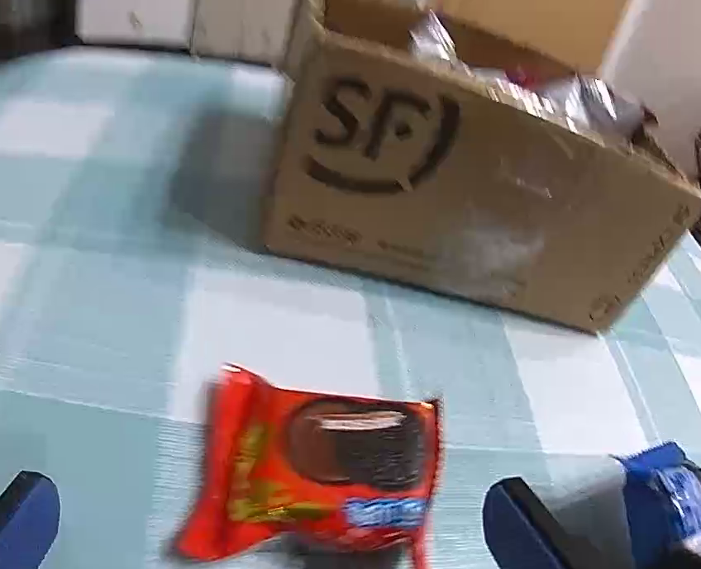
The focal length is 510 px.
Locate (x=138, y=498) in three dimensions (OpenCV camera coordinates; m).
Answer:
(-0.067, 0.069, 0.144)

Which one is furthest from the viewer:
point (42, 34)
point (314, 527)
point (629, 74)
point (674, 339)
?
point (629, 74)

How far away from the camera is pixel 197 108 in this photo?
35.7 centimetres

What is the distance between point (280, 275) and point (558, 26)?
284.0 centimetres

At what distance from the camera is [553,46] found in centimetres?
246.9

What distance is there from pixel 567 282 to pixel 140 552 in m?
0.244

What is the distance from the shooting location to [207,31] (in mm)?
1585

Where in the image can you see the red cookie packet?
(326, 473)

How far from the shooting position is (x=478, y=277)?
0.264 metres

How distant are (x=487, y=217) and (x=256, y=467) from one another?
161 mm

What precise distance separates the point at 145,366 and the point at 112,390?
17 mm

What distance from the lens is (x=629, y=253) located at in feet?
0.817

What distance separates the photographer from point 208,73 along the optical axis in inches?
16.49

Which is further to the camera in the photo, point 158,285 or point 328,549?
point 158,285

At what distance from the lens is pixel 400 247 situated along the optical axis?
0.253 meters

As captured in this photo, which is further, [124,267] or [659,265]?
[659,265]

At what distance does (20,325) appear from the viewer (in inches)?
6.87

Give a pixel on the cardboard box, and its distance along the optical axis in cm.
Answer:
(465, 200), 23.7 cm

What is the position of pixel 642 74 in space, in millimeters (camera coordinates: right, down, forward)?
(1742, -1242, 2438)
